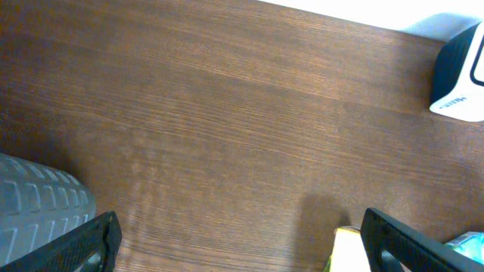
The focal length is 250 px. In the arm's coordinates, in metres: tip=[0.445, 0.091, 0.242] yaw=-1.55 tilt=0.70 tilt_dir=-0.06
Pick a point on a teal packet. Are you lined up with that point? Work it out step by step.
Teal packet: at (467, 244)
Going straight down, the gripper lands at: (229, 204)
Gap right in the image ≈ 0.331 m
Gap up in the image ≈ -0.050 m
Image right, in the arm's axes = (cos(yaw), sin(yaw)) = (cos(-1.55), sin(-1.55)) = (0.021, -1.000)
Image up, in the arm's axes = (-sin(yaw), cos(yaw)) = (1.000, 0.021)
Move = gap right · image right + gap up · image up = 0.331 · (0.021, -1.000) + (-0.050) · (1.000, 0.021) = (-0.043, -0.332) m
New position = tip + move = (0.445, 0.091) + (-0.043, -0.332) = (0.402, -0.241) m
Distance to move = √((-0.043)² + (-0.332)²) = 0.335 m
Lined up (within 0.02 m)? 0.335 ≥ 0.02, so no
